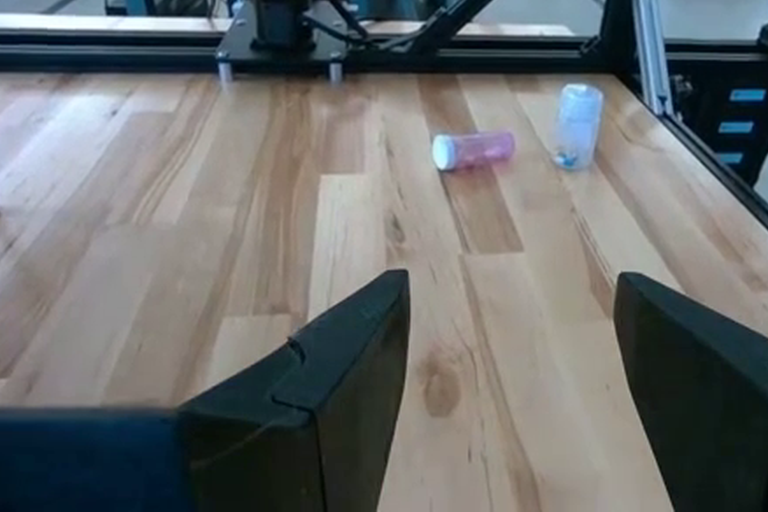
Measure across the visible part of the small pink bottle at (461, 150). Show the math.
Physical size ≈ 6.6 cm
Opposite edges: (432, 153), (512, 147)
Apparent size = √((512 − 432)² + (153 − 147)²) = 80 px
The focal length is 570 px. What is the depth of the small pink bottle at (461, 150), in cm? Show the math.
Depth = focal length × physical size ÷ apparent size = 570 × 6.6 ÷ 80 = 47.0 cm
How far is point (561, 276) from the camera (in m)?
0.347
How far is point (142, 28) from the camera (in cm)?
61.5
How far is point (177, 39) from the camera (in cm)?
58.8
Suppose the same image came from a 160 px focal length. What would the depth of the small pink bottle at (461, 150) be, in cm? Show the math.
Depth = focal length × physical size ÷ apparent size = 160 × 6.6 ÷ 80 = 13.2 cm
